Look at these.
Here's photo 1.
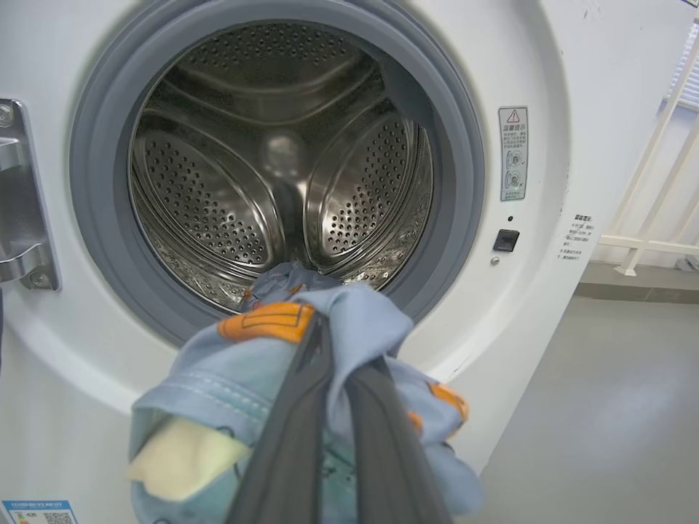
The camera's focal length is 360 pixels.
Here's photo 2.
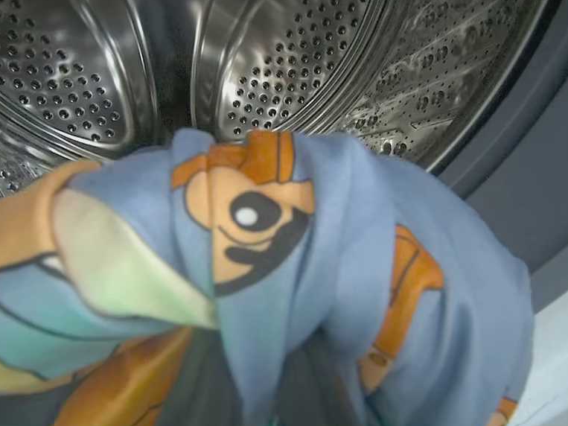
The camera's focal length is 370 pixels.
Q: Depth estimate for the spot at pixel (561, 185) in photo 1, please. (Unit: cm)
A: Approx. 30.3 centimetres
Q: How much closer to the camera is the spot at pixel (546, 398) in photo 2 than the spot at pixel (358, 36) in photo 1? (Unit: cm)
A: 5.0 centimetres
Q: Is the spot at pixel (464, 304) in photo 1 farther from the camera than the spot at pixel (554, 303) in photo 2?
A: Yes
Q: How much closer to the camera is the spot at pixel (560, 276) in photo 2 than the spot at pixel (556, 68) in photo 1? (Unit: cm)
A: 12.2 centimetres
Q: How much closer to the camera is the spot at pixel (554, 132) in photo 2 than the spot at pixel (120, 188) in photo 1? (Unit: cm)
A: 12.2 centimetres
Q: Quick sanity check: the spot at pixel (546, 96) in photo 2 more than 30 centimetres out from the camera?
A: No
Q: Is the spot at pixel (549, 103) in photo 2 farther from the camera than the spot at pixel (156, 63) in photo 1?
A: No
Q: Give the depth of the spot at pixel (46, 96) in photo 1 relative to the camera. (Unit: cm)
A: Approx. 21.3 centimetres
